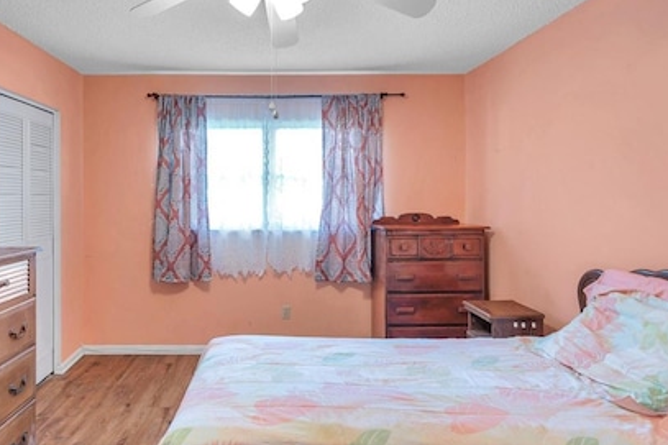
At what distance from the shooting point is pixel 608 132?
2.58 meters

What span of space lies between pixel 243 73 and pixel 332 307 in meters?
2.20

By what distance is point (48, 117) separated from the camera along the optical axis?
3.26m

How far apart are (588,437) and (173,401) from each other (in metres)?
2.50

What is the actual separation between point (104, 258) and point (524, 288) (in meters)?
3.34

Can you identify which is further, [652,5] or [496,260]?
[496,260]

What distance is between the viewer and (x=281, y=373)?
2011mm

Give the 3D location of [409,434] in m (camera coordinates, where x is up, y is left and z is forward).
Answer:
(-0.68, -0.23, 1.60)

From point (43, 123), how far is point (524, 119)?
11.4ft

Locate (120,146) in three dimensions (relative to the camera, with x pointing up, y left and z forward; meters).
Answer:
(0.66, 1.88, 3.83)

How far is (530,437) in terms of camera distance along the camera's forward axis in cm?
164

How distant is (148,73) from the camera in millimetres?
3771

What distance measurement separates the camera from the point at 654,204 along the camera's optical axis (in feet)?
7.66

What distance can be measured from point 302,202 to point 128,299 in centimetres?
176

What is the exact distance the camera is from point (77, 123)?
3696 mm

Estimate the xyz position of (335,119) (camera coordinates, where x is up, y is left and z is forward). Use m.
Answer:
(0.90, 0.01, 4.01)

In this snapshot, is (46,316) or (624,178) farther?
(46,316)

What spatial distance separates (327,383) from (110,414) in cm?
180

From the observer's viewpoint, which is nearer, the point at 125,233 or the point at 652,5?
the point at 652,5

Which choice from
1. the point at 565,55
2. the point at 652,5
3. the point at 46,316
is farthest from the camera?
the point at 46,316

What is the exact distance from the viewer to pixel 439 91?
4203 millimetres

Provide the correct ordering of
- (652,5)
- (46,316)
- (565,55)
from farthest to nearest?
(46,316) > (565,55) > (652,5)

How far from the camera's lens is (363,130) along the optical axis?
159 inches
